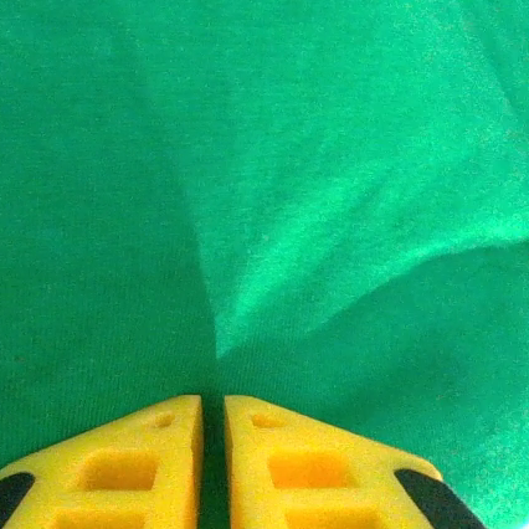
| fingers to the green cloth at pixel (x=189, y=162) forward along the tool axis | 1.0 in |
